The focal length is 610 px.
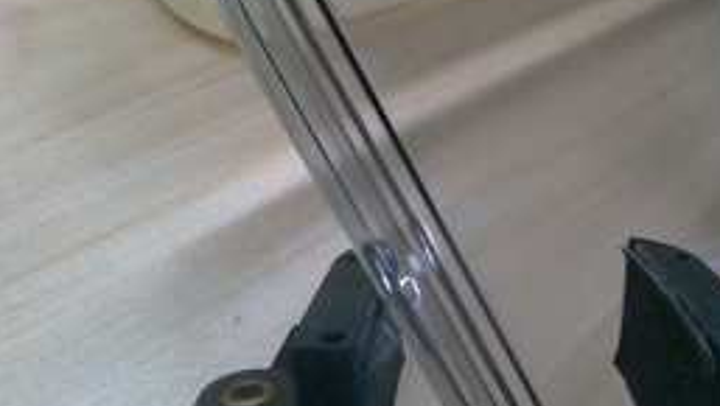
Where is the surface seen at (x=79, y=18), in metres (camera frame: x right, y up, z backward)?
(-0.069, 0.046, -0.168)

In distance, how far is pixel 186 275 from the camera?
0.455ft

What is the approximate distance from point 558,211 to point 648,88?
83 millimetres

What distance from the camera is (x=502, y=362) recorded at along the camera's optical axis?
13.5cm

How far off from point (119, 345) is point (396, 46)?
0.118m

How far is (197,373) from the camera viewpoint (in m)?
0.128

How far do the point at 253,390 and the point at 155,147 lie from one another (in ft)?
0.322

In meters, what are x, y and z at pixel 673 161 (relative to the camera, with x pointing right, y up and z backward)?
(0.111, 0.015, -0.204)

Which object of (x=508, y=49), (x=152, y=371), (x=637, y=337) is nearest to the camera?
(x=637, y=337)

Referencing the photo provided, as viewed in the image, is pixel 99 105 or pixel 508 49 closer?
pixel 99 105

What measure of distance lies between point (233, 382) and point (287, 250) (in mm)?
79

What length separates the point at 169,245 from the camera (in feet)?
0.465

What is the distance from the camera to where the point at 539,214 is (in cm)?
17.4

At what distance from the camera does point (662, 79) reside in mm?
228

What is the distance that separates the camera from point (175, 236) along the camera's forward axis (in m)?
0.143

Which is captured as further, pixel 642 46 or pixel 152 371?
pixel 642 46

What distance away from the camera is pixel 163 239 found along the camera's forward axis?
5.59 inches

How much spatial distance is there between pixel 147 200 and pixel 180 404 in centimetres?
4.7

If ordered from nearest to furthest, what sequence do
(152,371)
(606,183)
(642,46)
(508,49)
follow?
(152,371), (606,183), (508,49), (642,46)

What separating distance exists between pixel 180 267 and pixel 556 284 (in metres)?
0.096

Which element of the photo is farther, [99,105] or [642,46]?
[642,46]

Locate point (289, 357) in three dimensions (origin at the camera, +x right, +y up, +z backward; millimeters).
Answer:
(-8, -19, -74)

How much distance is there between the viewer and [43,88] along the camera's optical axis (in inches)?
6.08
